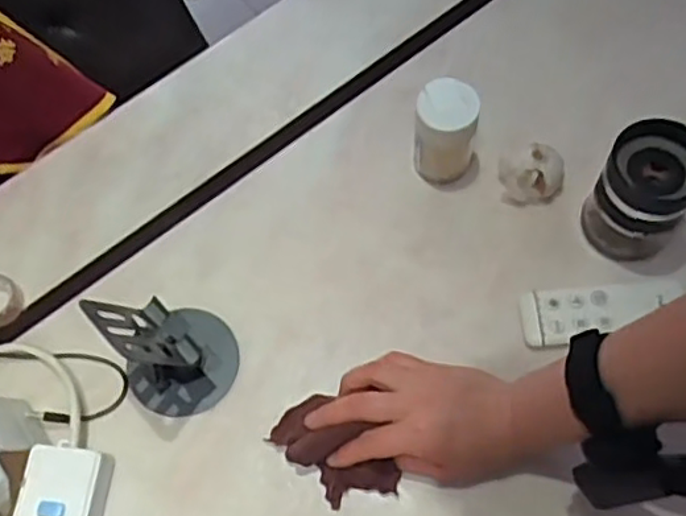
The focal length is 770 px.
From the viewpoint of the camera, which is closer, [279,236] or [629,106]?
[279,236]

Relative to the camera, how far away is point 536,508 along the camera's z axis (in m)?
0.570

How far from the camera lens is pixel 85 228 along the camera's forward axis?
2.306 ft

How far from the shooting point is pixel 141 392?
0.614 meters

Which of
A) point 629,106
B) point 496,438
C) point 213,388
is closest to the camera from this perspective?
point 496,438

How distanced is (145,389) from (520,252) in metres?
0.336

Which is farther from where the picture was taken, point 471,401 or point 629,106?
point 629,106

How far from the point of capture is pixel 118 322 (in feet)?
1.737

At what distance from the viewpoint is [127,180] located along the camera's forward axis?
71.1cm

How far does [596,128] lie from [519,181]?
0.114m

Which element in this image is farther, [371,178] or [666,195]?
[371,178]

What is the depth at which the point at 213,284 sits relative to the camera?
64.5cm

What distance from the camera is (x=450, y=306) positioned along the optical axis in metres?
0.651

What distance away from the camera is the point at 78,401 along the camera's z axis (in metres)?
0.612

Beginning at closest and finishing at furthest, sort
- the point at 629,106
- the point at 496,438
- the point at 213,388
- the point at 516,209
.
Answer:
the point at 496,438
the point at 213,388
the point at 516,209
the point at 629,106

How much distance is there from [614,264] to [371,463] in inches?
10.65

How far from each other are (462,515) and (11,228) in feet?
1.509

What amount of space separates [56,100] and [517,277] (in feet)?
1.443

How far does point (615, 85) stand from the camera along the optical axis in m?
0.793

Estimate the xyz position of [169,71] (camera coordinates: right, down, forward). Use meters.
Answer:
(-0.175, -0.187, 0.784)

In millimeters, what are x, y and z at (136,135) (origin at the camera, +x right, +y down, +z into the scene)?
(-188, -112, 709)

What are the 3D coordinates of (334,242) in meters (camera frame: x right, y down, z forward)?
(-0.007, -0.014, 0.672)

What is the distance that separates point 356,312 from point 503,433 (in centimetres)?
16.9
